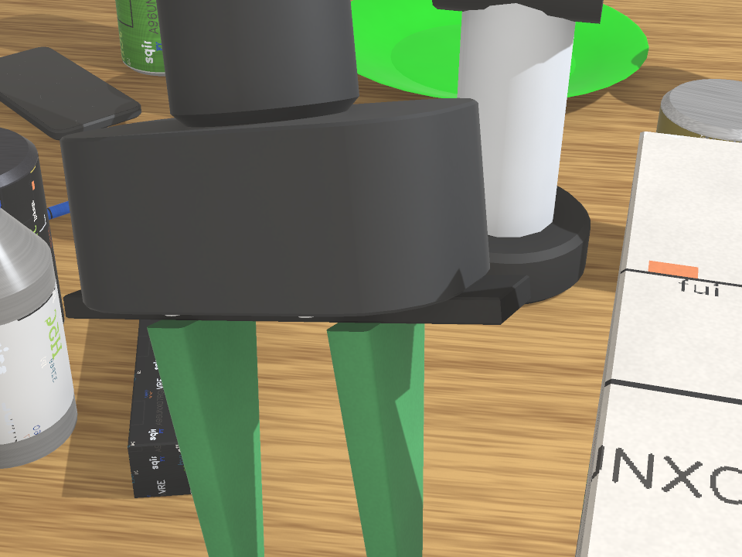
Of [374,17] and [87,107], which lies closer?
[87,107]

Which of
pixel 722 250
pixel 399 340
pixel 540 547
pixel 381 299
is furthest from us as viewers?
pixel 540 547

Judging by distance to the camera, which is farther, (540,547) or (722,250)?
(540,547)

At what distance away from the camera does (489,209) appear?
26.01 inches

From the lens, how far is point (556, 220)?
2.245 ft

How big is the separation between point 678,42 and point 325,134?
33.12 inches

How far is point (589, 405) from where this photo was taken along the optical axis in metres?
0.598

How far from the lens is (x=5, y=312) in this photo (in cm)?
51.0

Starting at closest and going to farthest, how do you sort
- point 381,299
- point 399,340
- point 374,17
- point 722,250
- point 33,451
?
point 722,250
point 381,299
point 399,340
point 33,451
point 374,17

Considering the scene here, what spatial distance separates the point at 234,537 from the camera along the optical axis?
0.292m

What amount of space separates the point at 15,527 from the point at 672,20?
765 mm

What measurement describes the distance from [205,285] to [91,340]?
40.6cm

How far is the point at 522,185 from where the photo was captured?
0.650 meters

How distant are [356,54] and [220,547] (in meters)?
0.695

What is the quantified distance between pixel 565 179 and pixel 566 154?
37mm

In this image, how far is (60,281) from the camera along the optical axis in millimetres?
687

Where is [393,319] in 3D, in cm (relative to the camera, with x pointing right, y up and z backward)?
(0.5, -0.9, -25.5)

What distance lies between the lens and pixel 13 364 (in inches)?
20.69

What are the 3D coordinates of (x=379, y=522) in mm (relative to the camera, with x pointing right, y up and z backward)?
(2, -56, -269)

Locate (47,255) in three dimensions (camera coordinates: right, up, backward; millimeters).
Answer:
(-147, 10, -532)

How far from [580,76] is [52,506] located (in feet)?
1.863

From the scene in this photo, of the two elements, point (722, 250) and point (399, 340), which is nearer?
point (722, 250)

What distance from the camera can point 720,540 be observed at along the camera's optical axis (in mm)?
142
